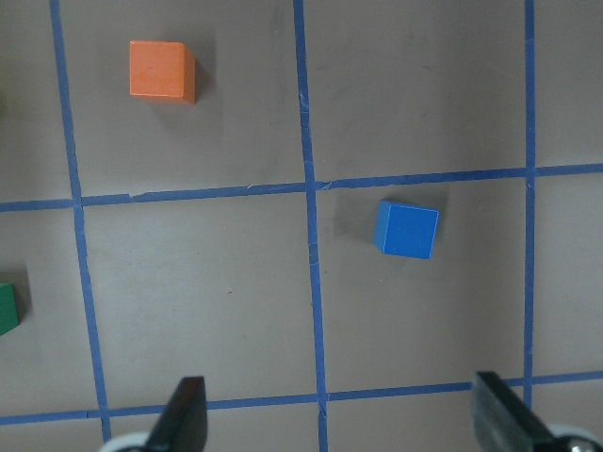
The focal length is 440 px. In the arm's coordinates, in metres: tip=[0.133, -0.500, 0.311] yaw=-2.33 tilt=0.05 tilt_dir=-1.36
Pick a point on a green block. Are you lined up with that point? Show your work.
Green block: pixel (9, 320)
Going straight down, the gripper lands at: (306, 260)
Offset right in the picture ~ -0.312 m
Offset up in the picture ~ -0.052 m
Picture right, in the arm's axes = (cos(yaw), sin(yaw)) = (cos(-2.33), sin(-2.33)) = (-0.688, -0.725)
Picture up, in the arm's axes = (-sin(yaw), cos(yaw)) = (0.725, -0.688)
Move = offset right * picture right + offset up * picture up = -0.312 * (-0.688, -0.725) + (-0.052) * (0.725, -0.688) = (0.177, 0.262) m
Target = tip + move = (0.133, -0.500) + (0.177, 0.262) = (0.310, -0.238) m
Distance to move = sqrt(0.177**2 + 0.262**2) = 0.316 m
Lined up (within 0.02 m)? 0.316 >= 0.02, so no
